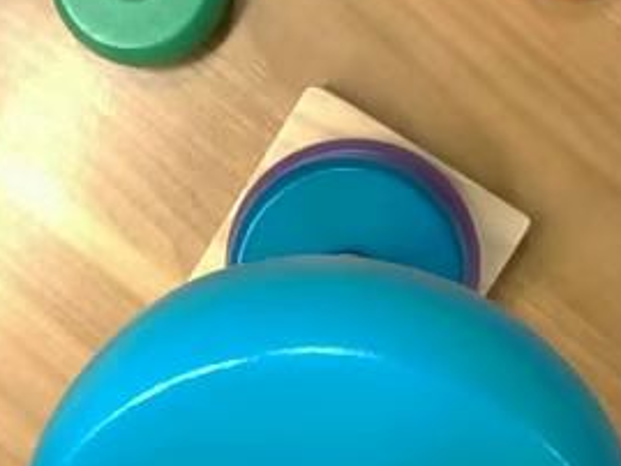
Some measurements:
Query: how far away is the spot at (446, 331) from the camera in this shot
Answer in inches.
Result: 3.1 inches from the camera.
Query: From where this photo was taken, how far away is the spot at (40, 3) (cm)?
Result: Around 30.6 centimeters.
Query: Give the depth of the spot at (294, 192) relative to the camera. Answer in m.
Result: It's 0.250 meters away.
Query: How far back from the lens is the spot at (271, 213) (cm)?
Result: Roughly 25.1 centimeters.
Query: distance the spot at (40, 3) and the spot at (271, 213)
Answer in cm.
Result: Roughly 12.2 centimeters in a straight line.
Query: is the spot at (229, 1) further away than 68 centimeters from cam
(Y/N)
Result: N
